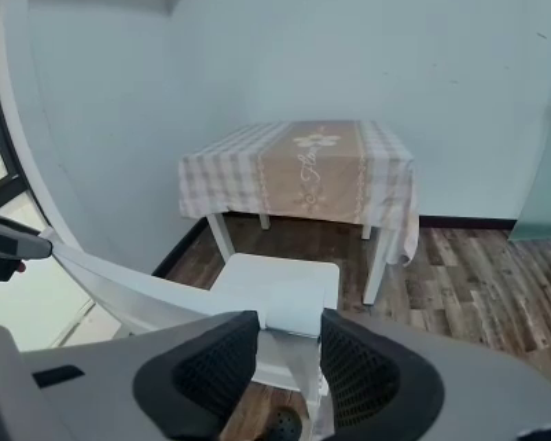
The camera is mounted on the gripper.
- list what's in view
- A table with a checked tablecloth, a white chair, a wood-look floor, pale walls with a dark baseboard, and black gripper fingers.
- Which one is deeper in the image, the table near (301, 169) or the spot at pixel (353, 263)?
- the spot at pixel (353, 263)
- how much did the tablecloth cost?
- Can't tell the tablecloth's price from the photo.
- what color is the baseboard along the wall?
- dark brown
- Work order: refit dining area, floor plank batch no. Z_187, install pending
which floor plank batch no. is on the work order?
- The floor plank batch no. is Z_187.
